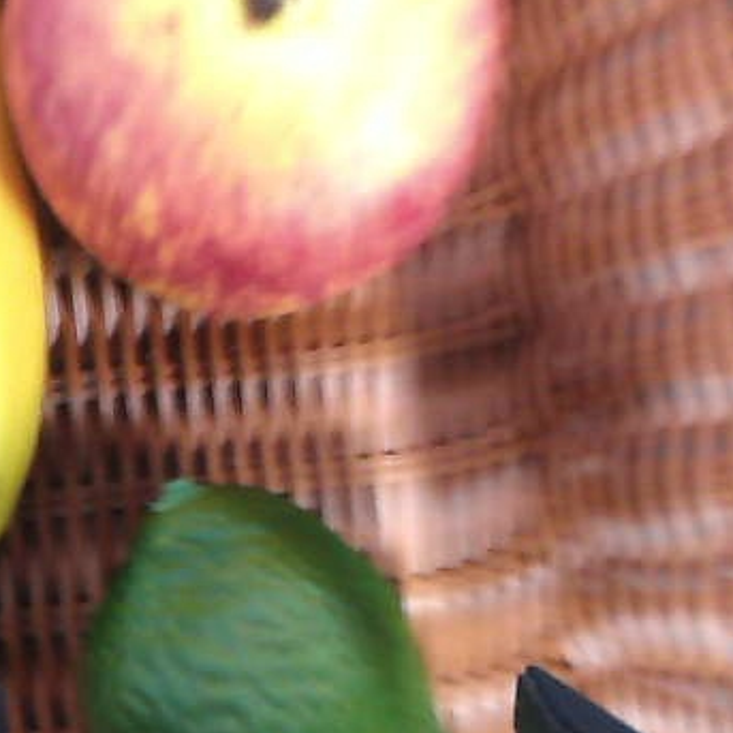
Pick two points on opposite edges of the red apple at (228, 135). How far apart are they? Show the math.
True size: about 6.4 cm
Opposite edges: (18, 135), (484, 135)
Size in the image = 484 - 18 = 466 px
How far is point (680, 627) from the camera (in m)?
0.163
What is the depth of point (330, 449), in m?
0.185
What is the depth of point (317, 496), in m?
0.185
